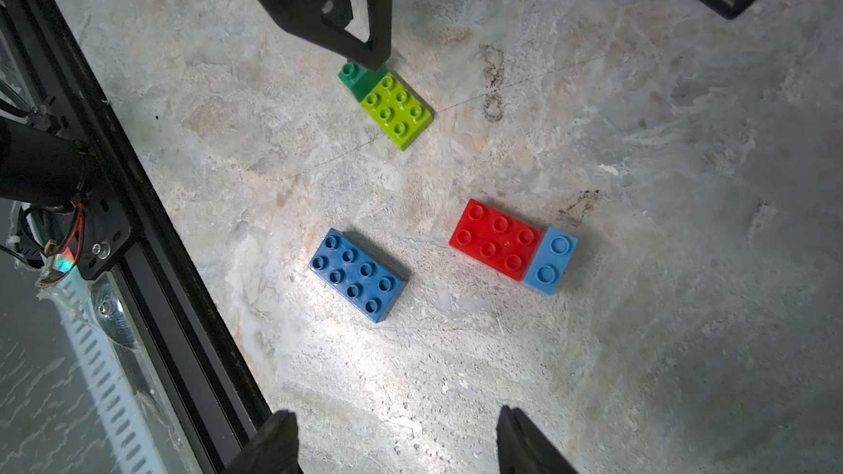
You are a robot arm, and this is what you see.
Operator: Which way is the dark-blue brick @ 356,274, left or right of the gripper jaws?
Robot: left
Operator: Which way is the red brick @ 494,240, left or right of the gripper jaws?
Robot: right
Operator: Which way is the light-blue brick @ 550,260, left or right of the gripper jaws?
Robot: right
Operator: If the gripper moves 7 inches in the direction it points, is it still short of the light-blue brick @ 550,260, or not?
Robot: no
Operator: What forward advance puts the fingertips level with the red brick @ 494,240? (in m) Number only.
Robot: 0.113
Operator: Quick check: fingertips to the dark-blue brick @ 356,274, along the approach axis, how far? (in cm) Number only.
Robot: 12.1
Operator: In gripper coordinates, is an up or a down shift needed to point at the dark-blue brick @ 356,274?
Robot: down
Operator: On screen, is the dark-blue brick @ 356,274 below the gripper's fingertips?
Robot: no
